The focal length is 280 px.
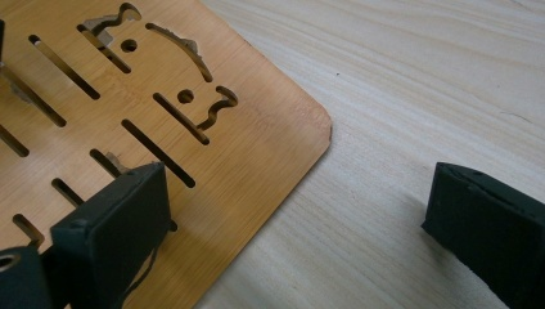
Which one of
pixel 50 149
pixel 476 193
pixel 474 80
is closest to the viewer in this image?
pixel 476 193

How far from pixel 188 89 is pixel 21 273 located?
0.072m

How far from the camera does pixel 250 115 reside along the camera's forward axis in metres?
0.102

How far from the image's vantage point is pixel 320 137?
0.106 meters

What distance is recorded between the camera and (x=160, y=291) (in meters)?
0.083

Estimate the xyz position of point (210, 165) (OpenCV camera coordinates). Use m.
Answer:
(-0.020, 0.003, 0.093)

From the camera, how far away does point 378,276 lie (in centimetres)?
8.6

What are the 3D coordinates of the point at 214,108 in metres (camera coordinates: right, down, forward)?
(-0.021, -0.017, 0.102)

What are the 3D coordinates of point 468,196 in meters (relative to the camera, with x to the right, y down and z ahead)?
(0.049, 0.010, 0.069)

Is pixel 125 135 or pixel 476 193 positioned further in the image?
pixel 125 135

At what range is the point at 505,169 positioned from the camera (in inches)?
3.76

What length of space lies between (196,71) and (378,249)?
0.293 feet

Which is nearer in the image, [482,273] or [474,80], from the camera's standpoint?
[482,273]

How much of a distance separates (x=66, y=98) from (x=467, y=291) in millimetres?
144

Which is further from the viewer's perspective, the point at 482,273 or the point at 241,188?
the point at 241,188

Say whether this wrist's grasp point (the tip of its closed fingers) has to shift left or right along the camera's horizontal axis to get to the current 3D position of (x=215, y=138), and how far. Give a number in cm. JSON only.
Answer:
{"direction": "left", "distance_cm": 2.8}

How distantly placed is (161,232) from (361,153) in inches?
2.93

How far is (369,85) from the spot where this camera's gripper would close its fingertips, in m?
0.052

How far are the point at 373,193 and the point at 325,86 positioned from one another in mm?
52

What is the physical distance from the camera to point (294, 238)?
0.312 feet

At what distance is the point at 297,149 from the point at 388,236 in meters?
0.042

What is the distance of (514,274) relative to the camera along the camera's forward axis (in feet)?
0.198

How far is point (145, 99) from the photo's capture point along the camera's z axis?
0.100m

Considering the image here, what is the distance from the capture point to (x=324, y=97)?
0.397ft

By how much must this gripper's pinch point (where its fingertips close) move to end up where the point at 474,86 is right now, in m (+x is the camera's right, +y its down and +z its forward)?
(0.074, -0.036, 0.000)

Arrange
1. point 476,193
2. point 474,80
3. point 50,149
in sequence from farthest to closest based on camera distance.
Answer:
point 474,80 > point 50,149 > point 476,193

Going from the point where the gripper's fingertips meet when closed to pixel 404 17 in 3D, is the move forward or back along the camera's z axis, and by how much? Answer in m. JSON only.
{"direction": "forward", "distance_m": 0.024}
